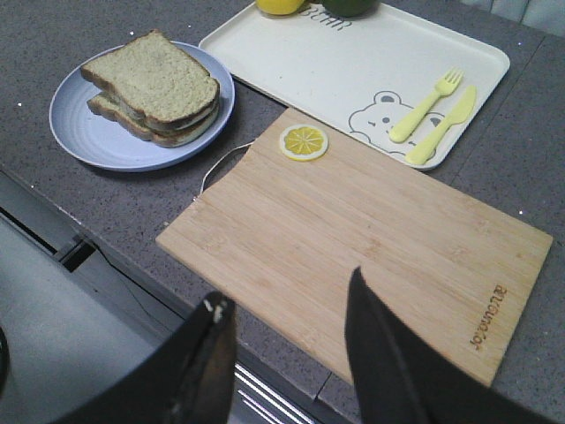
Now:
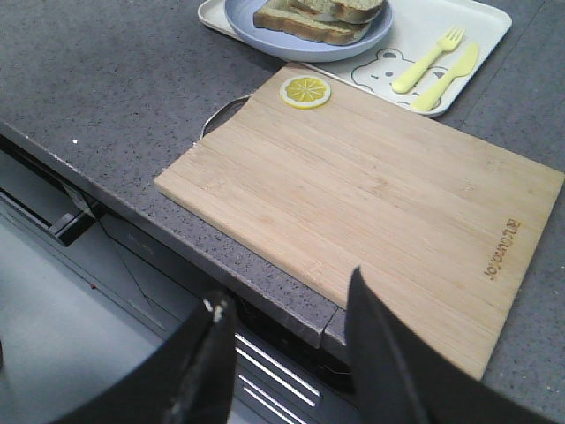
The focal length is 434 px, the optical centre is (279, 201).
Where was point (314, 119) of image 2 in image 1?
[312, 173]
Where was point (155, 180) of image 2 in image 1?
[157, 239]
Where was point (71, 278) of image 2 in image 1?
[75, 281]
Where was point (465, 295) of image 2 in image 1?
hidden
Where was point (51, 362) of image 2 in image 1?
[57, 364]
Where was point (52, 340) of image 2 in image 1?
[57, 342]
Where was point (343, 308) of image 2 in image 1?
[336, 376]
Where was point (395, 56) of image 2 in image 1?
[392, 99]
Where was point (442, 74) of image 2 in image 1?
[439, 121]
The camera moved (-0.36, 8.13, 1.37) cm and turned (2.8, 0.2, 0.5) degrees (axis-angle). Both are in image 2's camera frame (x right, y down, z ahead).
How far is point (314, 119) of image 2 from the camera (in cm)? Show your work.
Match in image 1: (312, 173)
Lens distortion: small
Corrected for the turn = (312, 173) rotated by (-2.8, -0.2, -0.5) degrees = (310, 194)
Shift in y = 194 − 119 = 75 px
Pixels from centre = 194 − 201 = -7 px
Depth = (focal length × move down − pixels from centre × move ahead) ÷ shift = (434 × 8.13 − (-7) × 1.37) ÷ 75 = (3528.42 − (-9.59)) ÷ 75 = 3538.01 ÷ 75 = 47.2 cm
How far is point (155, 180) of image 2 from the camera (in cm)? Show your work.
Match in image 1: (157, 239)
Lens distortion: small
Corrected for the turn = (157, 239) rotated by (-2.8, -0.2, -0.5) degrees = (155, 262)
Shift in y = 262 − 180 = 82 px
Pixels from centre = 262 − 201 = 61 px
Depth = (focal length × move down − pixels from centre × move ahead) ÷ shift = (434 × 8.13 − 61 × 1.37) ÷ 82 = (3528.42 − 83.57) ÷ 82 = 3444.85 ÷ 82 = 42.0 cm
